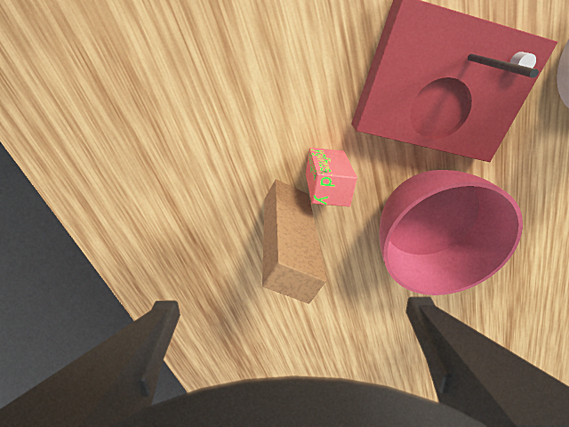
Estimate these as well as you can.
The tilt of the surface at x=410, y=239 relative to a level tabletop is 0°.
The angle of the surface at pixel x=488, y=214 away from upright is 18°.
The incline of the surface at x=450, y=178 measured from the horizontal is 84°.
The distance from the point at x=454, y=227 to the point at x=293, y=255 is 7.1 in.
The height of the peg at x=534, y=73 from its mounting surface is 2.6 in.
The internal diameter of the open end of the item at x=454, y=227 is 3.9 in.
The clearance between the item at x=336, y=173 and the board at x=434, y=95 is 0.8 in.
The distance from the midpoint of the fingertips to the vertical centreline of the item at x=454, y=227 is 5.9 in.
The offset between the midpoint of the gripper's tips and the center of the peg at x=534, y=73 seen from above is 5.4 in.
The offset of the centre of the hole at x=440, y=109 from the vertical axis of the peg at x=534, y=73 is 1.4 in.
